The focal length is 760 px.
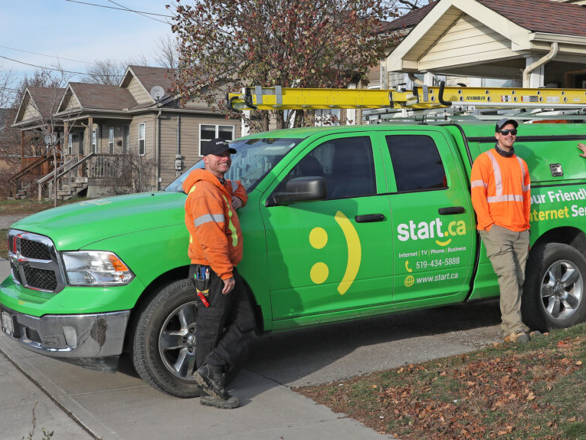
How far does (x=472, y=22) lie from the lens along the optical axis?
13.4 metres

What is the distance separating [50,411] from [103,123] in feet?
104

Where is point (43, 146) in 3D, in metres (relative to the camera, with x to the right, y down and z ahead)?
(-13.03, -3.86, 39.99)

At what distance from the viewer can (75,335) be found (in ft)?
16.4

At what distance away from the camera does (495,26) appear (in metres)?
11.9

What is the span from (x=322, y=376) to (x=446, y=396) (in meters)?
1.14

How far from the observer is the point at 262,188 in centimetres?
567

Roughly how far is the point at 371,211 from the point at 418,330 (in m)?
1.86

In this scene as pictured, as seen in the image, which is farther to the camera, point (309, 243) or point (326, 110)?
point (326, 110)

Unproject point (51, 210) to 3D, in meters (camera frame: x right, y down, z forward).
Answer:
(-1.81, -0.07, 5.76)

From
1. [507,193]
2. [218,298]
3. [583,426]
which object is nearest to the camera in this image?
[583,426]

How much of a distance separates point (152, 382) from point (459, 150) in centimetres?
336

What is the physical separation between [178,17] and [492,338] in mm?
8303

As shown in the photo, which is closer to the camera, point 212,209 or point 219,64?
point 212,209

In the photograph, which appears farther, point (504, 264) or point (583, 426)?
point (504, 264)

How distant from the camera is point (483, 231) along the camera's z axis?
6373mm

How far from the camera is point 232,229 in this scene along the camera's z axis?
5050mm

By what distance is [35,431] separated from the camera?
183 inches

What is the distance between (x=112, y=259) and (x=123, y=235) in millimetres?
179

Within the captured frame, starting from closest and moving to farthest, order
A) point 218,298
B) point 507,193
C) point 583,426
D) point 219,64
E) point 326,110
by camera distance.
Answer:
point 583,426
point 218,298
point 507,193
point 219,64
point 326,110

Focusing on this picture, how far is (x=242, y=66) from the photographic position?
1286 cm

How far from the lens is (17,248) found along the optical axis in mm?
5588

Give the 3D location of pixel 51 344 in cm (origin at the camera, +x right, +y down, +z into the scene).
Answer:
(-159, 82, 506)
